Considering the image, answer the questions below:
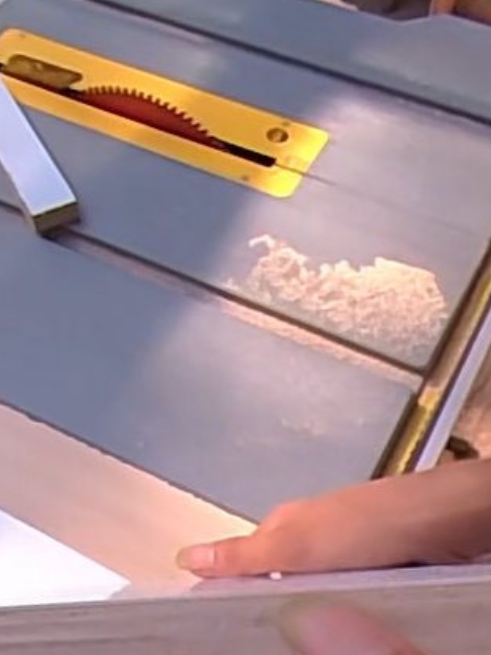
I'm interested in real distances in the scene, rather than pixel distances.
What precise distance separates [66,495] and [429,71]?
53.7cm

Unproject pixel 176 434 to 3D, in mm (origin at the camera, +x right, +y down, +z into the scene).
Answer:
(-49, 75, 658)

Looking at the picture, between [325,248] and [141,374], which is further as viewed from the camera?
[325,248]

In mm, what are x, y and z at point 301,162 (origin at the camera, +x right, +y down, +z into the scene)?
(49, -144, 840)

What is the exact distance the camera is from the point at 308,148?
853 millimetres

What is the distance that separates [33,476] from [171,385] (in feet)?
0.389

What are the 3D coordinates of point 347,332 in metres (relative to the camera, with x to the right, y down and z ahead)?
(0.078, 0.004, 0.725)

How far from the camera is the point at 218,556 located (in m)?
0.473

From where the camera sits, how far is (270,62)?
0.917 metres

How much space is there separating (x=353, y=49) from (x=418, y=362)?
1.180 feet

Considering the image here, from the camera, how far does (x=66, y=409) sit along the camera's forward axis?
667 millimetres

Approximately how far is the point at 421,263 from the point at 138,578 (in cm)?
35.3

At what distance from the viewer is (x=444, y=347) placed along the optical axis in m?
0.729

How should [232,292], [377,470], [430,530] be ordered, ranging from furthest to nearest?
[232,292]
[377,470]
[430,530]

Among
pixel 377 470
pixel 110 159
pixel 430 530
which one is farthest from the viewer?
pixel 110 159

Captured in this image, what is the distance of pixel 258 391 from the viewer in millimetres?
684

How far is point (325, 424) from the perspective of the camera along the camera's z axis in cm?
67.1

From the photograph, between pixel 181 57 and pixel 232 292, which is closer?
pixel 232 292

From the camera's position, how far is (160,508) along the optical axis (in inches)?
24.52

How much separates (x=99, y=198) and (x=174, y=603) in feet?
2.093

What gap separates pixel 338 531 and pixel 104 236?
1.335ft

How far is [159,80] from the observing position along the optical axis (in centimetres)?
86.3

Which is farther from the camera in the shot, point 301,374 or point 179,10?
point 179,10
